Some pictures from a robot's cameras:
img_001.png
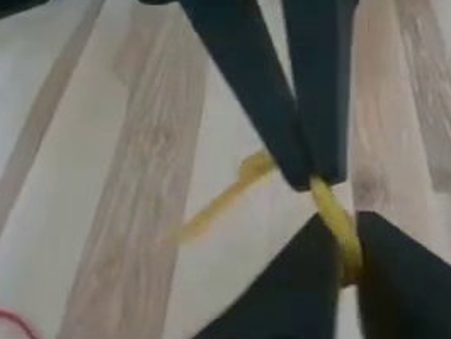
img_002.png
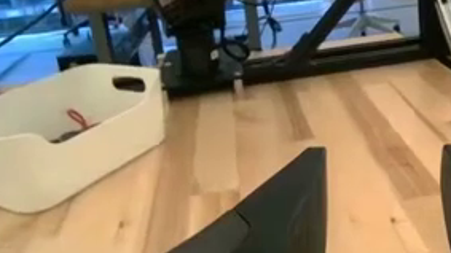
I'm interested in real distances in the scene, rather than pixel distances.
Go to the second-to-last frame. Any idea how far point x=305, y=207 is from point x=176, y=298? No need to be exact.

8cm

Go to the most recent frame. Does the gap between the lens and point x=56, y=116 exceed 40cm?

Yes

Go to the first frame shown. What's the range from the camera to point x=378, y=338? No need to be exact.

9cm

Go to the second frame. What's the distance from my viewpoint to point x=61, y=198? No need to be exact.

54cm

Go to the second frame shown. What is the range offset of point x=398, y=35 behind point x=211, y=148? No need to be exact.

26cm

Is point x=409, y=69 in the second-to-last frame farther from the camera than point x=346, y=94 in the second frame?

No

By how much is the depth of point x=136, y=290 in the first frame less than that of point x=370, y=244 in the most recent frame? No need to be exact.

12cm

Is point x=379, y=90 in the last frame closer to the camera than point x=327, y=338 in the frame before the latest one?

No

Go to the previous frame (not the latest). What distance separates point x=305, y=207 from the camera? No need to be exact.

29cm

